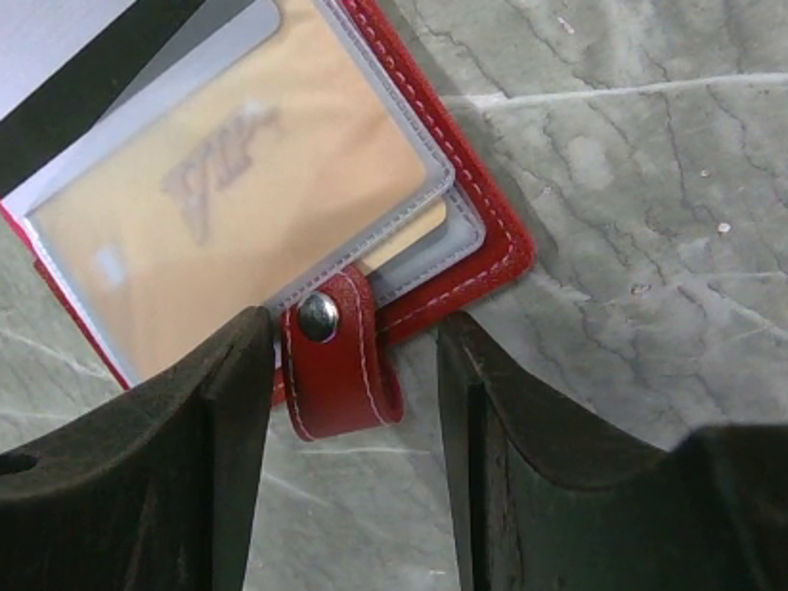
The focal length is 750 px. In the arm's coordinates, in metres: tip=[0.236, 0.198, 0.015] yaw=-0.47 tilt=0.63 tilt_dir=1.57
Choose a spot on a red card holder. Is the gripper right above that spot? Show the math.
Red card holder: at (337, 381)
Where the gripper would land: (367, 316)
Gap right in the image ~ -0.002 m
Gap up in the image ~ -0.009 m
Image right, in the arm's axes = (cos(yaw), sin(yaw)) = (cos(-0.47), sin(-0.47)) = (0.892, -0.453)
Image up, in the arm's axes = (-sin(yaw), cos(yaw)) = (0.453, 0.892)
Move = gap right * image right + gap up * image up = -0.002 * (0.892, -0.453) + (-0.009) * (0.453, 0.892) = (-0.006, -0.007) m
New position = tip + move = (0.236, 0.198) + (-0.006, -0.007) = (0.230, 0.191) m
Distance to move = sqrt((-0.006)**2 + (-0.007)**2) = 0.009 m
Lined up (within 0.02 m)? 0.009 < 0.02, so yes
